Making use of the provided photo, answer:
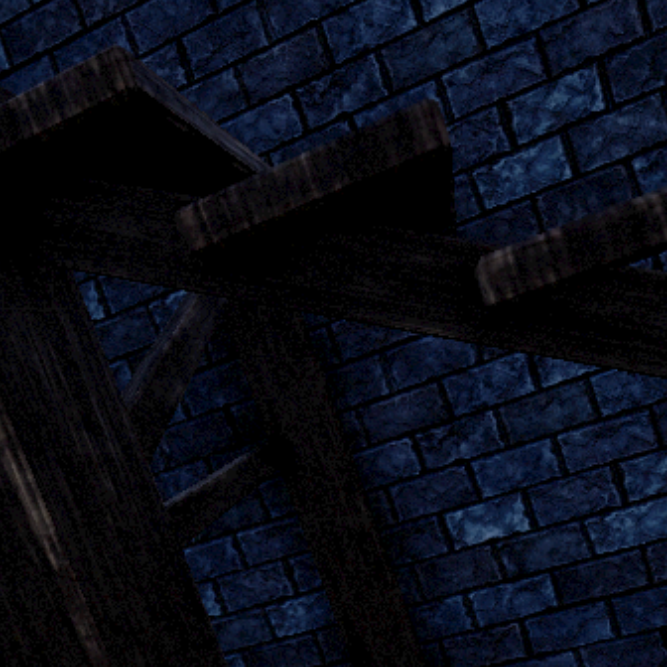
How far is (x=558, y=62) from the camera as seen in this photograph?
2.59 m

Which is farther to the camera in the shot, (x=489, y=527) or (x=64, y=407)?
(x=489, y=527)

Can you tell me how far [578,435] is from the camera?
8.42 ft

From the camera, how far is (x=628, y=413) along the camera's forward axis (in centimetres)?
253

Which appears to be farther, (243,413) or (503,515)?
(243,413)

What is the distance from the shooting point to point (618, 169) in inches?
100

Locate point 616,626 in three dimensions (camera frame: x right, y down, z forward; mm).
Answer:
(1217, 1263, 2533)

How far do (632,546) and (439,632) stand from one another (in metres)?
0.91

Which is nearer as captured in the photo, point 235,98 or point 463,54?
point 463,54

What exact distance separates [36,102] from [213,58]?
2.15 m

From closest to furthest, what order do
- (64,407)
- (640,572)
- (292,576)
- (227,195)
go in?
(227,195), (64,407), (640,572), (292,576)

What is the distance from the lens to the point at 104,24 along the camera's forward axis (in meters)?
2.95

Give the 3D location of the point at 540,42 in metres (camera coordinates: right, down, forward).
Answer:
(0.79, -1.06, 2.60)

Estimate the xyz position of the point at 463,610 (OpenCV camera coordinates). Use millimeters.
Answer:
(583, 1246, 2661)

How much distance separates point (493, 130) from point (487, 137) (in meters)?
0.04

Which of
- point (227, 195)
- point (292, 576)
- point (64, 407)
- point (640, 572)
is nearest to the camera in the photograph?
point (227, 195)

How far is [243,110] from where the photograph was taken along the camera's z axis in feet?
9.30

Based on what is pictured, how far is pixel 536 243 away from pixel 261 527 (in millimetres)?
2393

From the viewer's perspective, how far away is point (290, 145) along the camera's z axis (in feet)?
9.17

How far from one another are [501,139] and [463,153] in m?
0.15

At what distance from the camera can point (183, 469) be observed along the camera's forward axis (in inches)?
115

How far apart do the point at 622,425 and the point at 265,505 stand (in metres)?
1.58

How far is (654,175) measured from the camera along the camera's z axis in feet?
8.26
